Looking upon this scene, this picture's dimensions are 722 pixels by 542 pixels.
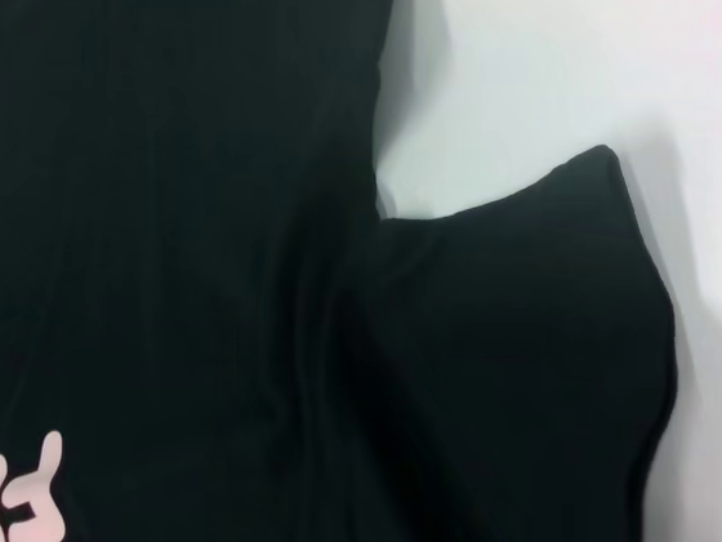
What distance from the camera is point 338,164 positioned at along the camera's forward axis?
0.272m

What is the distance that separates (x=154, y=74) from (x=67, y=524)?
188 millimetres

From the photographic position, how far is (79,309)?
33.4cm

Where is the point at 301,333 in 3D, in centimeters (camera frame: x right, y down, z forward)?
(-2.0, 2.1, 26.1)

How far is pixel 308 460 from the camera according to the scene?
248mm

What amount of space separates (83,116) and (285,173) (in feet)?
0.434

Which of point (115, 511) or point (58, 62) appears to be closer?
point (115, 511)

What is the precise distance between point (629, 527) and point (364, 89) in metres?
0.164

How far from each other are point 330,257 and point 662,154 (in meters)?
0.108

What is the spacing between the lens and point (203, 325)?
0.951 feet

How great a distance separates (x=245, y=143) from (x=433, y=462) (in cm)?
14.5

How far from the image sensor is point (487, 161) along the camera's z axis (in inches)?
9.51

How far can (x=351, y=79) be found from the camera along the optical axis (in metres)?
0.278

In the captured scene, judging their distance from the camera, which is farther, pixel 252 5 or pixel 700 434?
pixel 252 5

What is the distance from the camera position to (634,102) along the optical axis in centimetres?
21.9

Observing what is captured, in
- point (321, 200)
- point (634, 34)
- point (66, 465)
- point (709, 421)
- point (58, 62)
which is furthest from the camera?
point (58, 62)

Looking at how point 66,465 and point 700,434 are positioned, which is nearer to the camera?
point 700,434

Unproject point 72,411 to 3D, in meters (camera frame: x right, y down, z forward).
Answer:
(-0.116, 0.057, 0.320)

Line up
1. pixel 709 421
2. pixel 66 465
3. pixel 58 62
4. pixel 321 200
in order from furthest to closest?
pixel 58 62, pixel 66 465, pixel 321 200, pixel 709 421

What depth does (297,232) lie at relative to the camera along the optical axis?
273mm

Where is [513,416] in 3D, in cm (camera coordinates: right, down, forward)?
(4.2, 4.0, 21.5)

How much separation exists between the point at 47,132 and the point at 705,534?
1.076 ft

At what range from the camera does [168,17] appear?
34.6 centimetres
